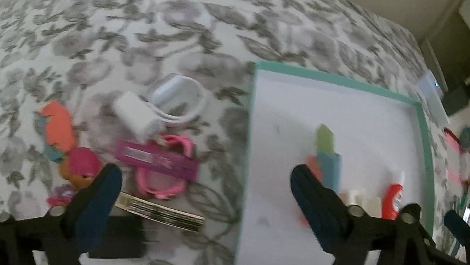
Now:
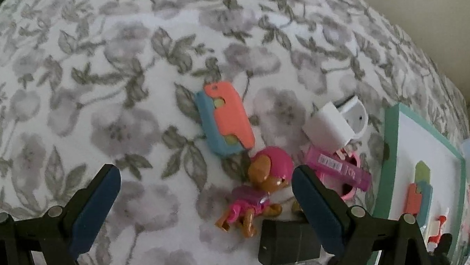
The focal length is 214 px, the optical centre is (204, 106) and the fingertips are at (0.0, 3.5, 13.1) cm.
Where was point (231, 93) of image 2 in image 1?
[58, 109]
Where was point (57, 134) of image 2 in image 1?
out of view
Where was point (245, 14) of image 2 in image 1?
[88, 31]
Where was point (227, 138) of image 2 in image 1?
[54, 147]
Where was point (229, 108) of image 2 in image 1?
[55, 122]
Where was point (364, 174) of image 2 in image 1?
[185, 161]
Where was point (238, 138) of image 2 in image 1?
[59, 145]
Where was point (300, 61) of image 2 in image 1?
[132, 57]
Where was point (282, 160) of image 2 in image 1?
[84, 159]
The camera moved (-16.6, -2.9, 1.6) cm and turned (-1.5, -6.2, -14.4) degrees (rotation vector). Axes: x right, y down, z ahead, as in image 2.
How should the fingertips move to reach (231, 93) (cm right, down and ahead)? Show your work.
In image 1: (58, 109)
Lens distortion: too large to triangulate
Depth by eye ≈ 20.1 cm
Right of the camera = (x - centre x) · depth / focal length = (231 - 204) · 20.1 / 214 = 2.5 cm
Down from the camera = (y - centre y) · depth / focal length = (93 - 106) · 20.1 / 214 = -1.2 cm
From the fingertips = (right, down, depth) - fingertips = (2.5, -1.2, 20.1) - (0.0, 3.5, 13.1) = (2.5, -4.7, 7.0) cm
Between the fingers? no
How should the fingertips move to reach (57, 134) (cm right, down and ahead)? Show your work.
In image 1: out of view, so can't triangulate
Depth by eye ≈ 19.6 cm
Right of the camera ≈ -16.5 cm
Down from the camera ≈ 3.1 cm
From the fingertips = (right, down, depth) - fingertips = (-16.5, 3.1, 19.6) - (0.0, 3.5, 13.1) = (-16.5, -0.4, 6.5) cm
Between the fingers? no
